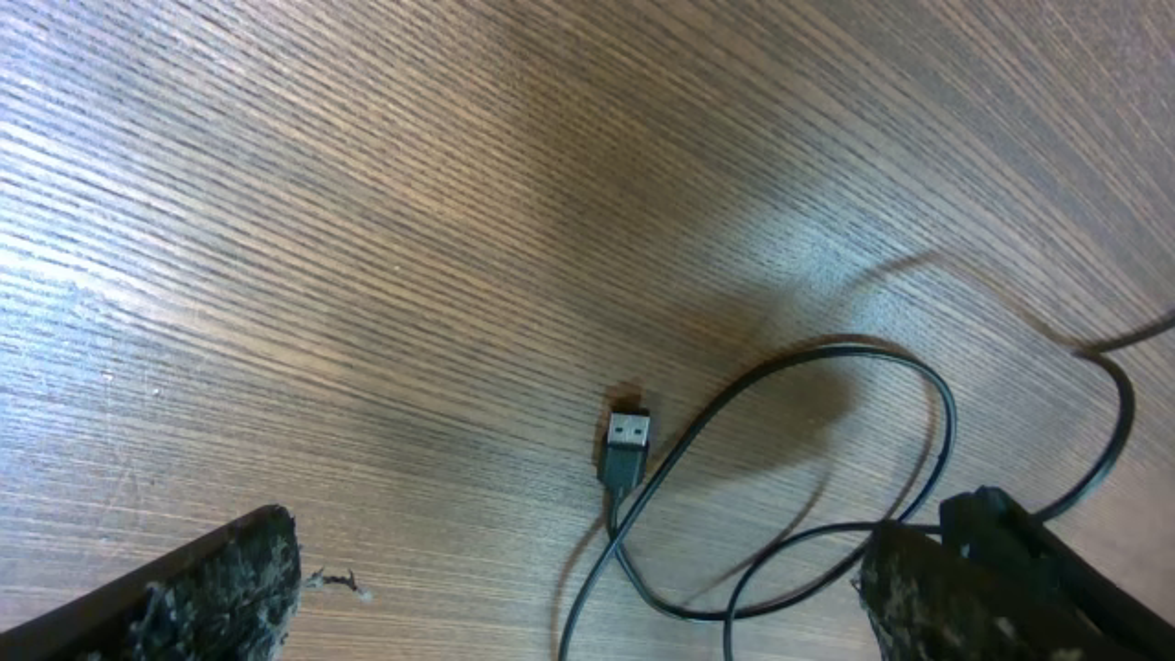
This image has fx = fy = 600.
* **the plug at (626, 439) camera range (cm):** 19.4
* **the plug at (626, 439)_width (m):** 0.015
